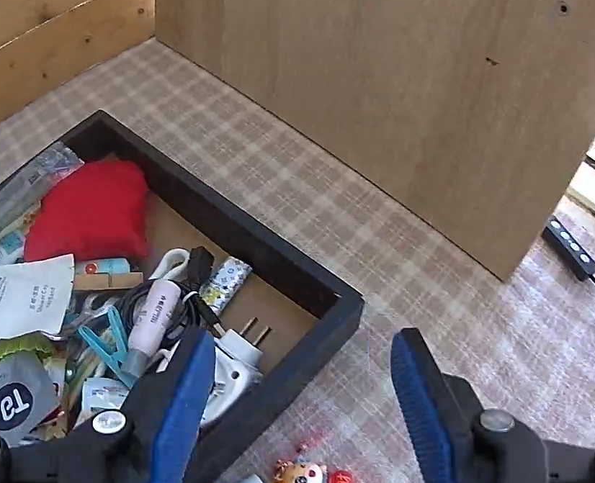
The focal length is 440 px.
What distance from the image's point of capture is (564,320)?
29.9 cm

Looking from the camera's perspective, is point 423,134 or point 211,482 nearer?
point 211,482

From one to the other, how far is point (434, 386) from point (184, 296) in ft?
0.760

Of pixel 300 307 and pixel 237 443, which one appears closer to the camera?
pixel 237 443

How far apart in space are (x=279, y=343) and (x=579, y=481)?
0.831ft

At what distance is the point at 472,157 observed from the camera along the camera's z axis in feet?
0.964

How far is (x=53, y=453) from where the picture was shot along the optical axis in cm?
6.9

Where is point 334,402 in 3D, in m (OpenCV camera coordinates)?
(0.024, 0.106, 0.280)

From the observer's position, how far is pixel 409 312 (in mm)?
314

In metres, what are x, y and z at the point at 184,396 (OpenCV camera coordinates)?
(-0.024, 0.033, 0.088)

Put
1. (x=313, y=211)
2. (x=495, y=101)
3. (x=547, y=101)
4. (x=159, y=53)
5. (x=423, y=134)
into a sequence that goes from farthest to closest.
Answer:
(x=159, y=53)
(x=313, y=211)
(x=423, y=134)
(x=495, y=101)
(x=547, y=101)

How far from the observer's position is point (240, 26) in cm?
41.5

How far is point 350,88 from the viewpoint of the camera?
0.350 m

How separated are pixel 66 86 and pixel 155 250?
0.333 m

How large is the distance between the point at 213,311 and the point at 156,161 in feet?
0.458

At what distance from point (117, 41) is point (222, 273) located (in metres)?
0.417

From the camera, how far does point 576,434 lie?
24.7 cm

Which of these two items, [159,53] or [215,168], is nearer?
[215,168]

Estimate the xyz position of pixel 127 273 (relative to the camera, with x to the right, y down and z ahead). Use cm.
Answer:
(-12.3, 2.4, 30.5)

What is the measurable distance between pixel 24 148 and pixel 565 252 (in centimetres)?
57.3

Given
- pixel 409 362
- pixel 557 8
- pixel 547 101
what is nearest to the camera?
pixel 409 362

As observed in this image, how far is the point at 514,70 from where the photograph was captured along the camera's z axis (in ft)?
0.784

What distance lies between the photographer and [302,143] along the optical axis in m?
0.419
